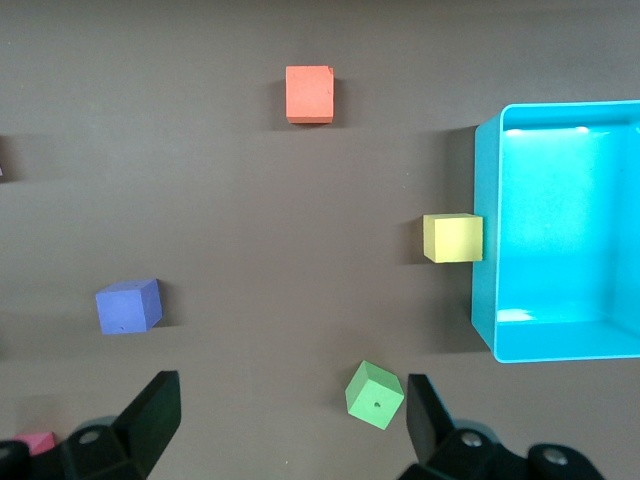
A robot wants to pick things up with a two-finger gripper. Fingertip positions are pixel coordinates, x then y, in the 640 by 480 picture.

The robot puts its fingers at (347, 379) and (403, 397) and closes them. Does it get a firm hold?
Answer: Yes

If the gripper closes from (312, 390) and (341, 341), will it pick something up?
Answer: No

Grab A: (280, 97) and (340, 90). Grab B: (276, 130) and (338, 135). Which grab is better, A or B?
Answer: A

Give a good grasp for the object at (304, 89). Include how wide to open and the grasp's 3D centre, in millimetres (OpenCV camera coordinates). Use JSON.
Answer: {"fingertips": [[280, 97], [339, 97]], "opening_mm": 78, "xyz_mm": [-16, -190, 509]}

